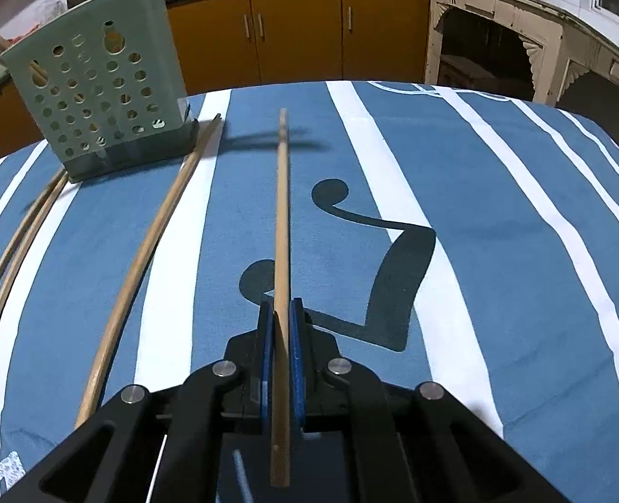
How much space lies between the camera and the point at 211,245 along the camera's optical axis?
15.9 cm

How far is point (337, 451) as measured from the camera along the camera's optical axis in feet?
0.32

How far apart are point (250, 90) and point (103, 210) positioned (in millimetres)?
201

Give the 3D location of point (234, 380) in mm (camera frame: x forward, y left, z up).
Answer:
(72, 19, -34)

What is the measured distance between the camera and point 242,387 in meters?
0.07

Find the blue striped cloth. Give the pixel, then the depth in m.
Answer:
(500, 259), 0.150 m

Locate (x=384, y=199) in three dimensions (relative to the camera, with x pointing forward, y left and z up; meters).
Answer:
(0.180, -0.047, 0.032)

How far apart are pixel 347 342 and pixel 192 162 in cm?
16.7

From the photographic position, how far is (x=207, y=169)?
0.662 ft

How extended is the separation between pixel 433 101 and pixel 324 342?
0.29 meters

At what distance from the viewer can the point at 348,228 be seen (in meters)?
0.17

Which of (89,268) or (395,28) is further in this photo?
(395,28)

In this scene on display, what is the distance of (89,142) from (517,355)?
0.32 m

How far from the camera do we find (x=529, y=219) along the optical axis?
0.17m

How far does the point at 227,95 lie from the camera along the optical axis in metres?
0.28

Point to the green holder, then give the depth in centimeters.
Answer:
(98, 95), 15.3 centimeters

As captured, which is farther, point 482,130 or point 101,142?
point 482,130

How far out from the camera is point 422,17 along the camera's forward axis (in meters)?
0.96

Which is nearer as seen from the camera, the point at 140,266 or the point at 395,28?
the point at 140,266
